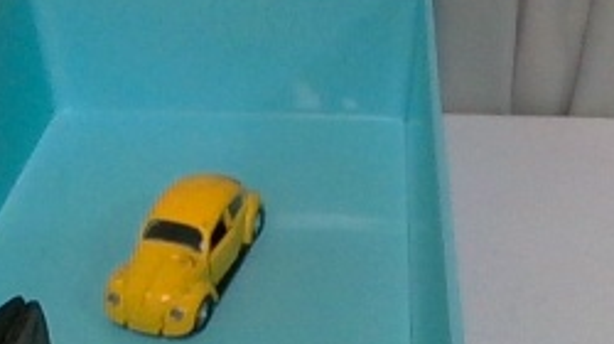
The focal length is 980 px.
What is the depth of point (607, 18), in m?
0.552
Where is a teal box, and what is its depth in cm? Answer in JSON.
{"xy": [97, 121], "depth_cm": 59.0}
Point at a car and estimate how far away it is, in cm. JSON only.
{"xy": [205, 222], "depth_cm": 43.6}
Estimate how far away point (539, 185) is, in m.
0.558
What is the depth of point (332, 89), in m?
0.572
